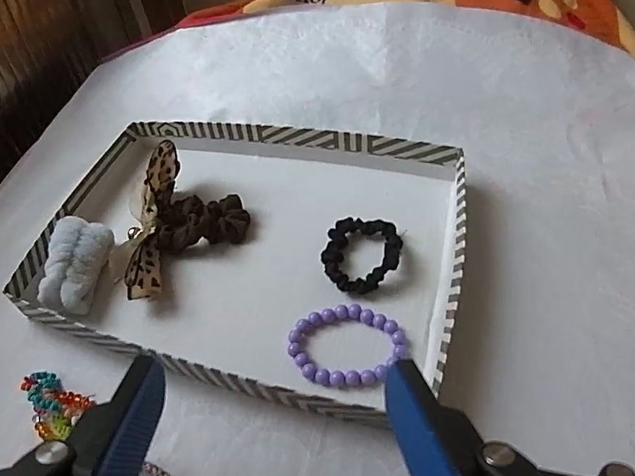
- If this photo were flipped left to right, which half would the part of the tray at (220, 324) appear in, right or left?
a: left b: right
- b
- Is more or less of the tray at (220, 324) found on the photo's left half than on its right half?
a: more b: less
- a
